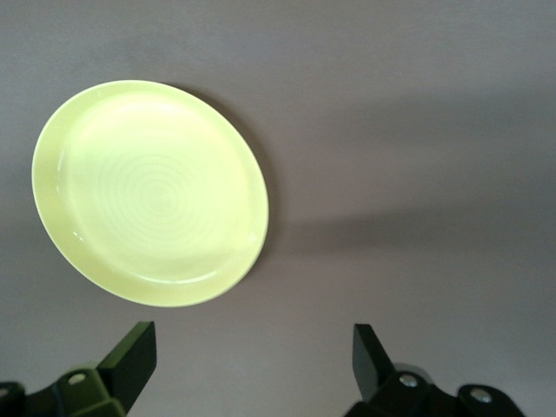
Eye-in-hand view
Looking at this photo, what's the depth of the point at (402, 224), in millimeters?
276
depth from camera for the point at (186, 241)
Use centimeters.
28.7
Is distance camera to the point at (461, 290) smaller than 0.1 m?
no
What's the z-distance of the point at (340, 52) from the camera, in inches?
9.2
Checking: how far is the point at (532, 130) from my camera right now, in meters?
0.244
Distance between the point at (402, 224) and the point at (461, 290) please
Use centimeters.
8.6
